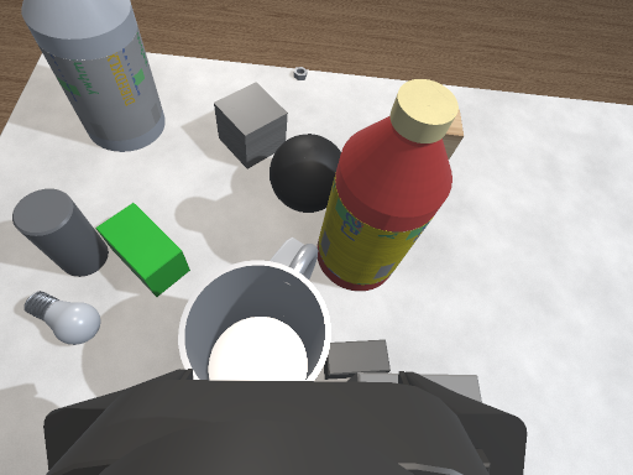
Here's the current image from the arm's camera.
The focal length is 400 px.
Please tell me the depth of the bottle at (387, 188) as seen from the camera. Approximately 21.4 cm.
Distance of the plug at (287, 251) from the lens? Estimated at 32.5 cm.
How far back from the lens is the bulb at (64, 317)? I'd say 26.2 cm.
Who's farther from the camera here, the mug at (257, 323) or the cylinder at (61, 231)? That would be the mug.
How far is the block at (356, 359) located from the bottle at (387, 188)? About 12.8 cm.
